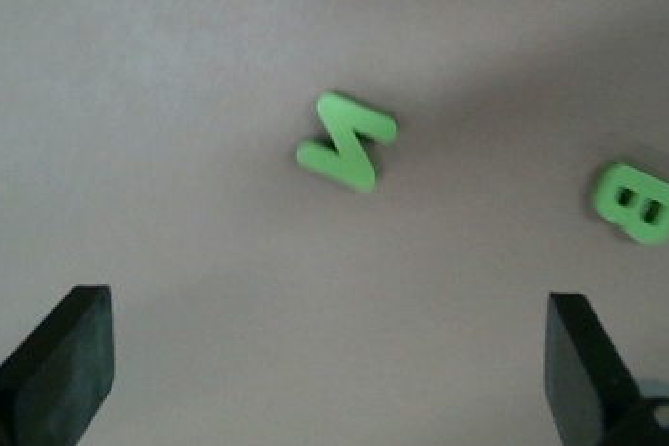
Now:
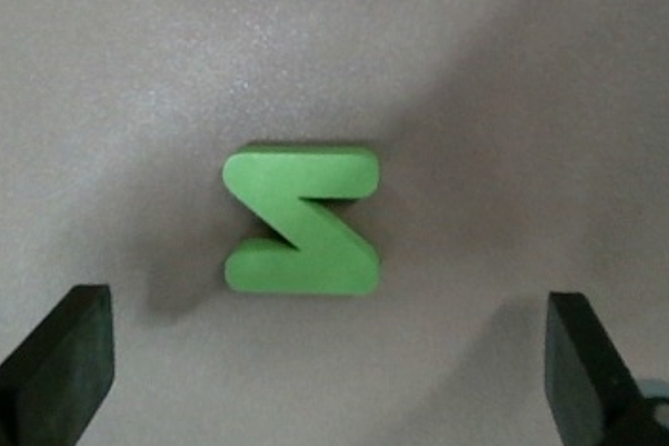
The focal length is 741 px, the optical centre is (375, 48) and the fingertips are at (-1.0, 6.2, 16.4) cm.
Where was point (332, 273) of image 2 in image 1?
[351, 174]
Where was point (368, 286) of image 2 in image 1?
[368, 189]
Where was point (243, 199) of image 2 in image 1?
[322, 117]
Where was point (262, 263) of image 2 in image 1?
[317, 155]
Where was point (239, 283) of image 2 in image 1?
[302, 160]
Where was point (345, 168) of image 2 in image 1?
[381, 123]
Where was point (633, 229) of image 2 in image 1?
[506, 212]
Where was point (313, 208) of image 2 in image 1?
[354, 137]
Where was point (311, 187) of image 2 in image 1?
[360, 125]
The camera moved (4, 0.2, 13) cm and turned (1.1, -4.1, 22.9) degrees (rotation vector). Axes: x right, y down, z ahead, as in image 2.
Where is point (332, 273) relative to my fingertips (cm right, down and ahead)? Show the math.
Same point in image 1: (351, 174)
Lens distortion: small
With the camera's turn undone = (351, 174) rotated by (-1.1, 4.1, -22.9) degrees = (457, 178)
Disparity in x = 457 - 332 = 125 px
Pixels from centre = 457 - 375 = 82 px
Depth = (focal length × move right - pixels from centre × move ahead) / disparity = (741 × 4 - 82 × 13) / 125 = (2964 - 1066) / 125 = 1898 / 125 = 15.2 cm
Right of the camera = (x - centre x) × depth / focal length = (332 - 375) × 15.2 / 741 = -0.9 cm
Down from the camera = (y - centre y) × depth / focal length = (273 - 48) × 15.2 / 741 = 4.6 cm
From the fingertips = (right, down, depth) - fingertips = (-0.9, 4.6, 15.2) - (-1.0, 6.2, 16.4) = (0.1, -1.6, -1.2) cm
Would the fingertips close on that exact spot? maybe
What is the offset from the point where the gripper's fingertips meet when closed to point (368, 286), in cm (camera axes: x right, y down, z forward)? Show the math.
Same point in image 1: (368, 189)
Lens distortion: small
With the camera's turn undone = (368, 189) rotated by (-1.1, 4.1, -22.9) degrees = (479, 185)
Disparity in x = 479 - 368 = 111 px
Pixels from centre = 479 - 375 = 104 px
Depth = (focal length × move right - pixels from centre × move ahead) / disparity = (741 × 4 - 104 × 13) / 111 = (2964 - 1352) / 111 = 1612 / 111 = 14.5 cm
Right of the camera = (x - centre x) × depth / focal length = (368 - 375) × 14.5 / 741 = -0.1 cm
Down from the camera = (y - centre y) × depth / focal length = (286 - 48) × 14.5 / 741 = 4.7 cm
From the fingertips = (right, down, depth) - fingertips = (-0.1, 4.7, 14.5) - (-1.0, 6.2, 16.4) = (0.9, -1.5, -1.9) cm
Would the fingertips close on that exact spot? maybe
